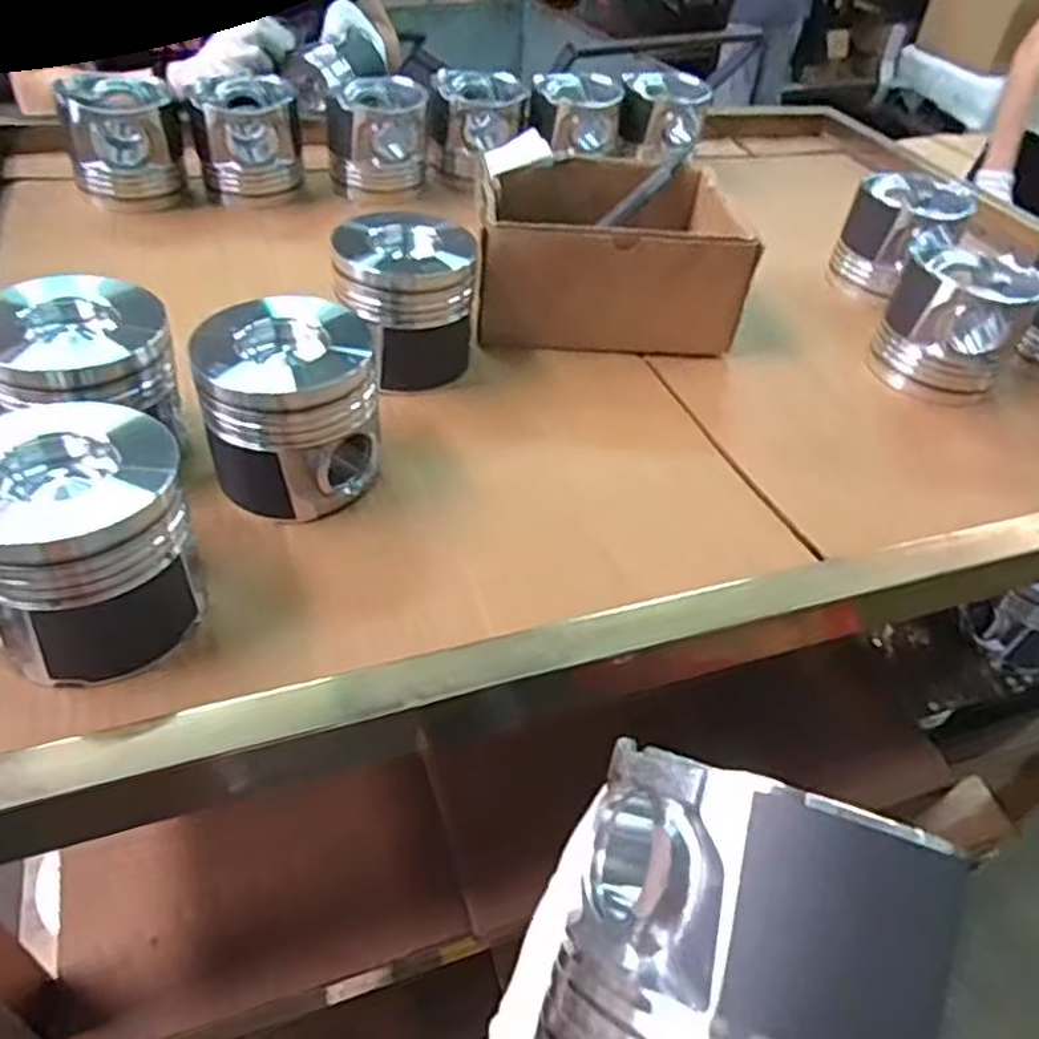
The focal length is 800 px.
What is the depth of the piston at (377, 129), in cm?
76.6
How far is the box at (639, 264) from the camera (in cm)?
62.9
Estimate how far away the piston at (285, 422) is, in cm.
44.3
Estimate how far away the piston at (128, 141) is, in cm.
71.8
